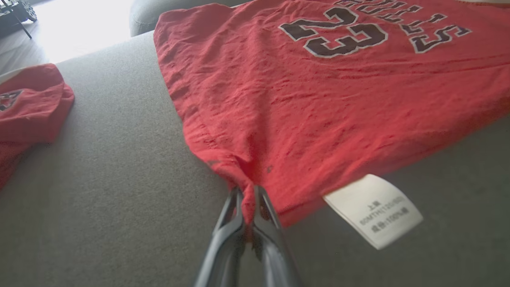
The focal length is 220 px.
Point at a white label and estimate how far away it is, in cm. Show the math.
Position in the image: (373, 211)
Edge pixels: (353, 228), (395, 186)
Size in the image = √((395 - 353)² + (228 - 186)²) = 59 px
Actual size ≈ 2.6 cm
Distance from the camera = focal length × actual size / size in the image = 220 × 2.6 / 59 = 9.7 cm
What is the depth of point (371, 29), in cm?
21.3
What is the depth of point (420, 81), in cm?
16.6
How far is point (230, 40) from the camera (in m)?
0.235
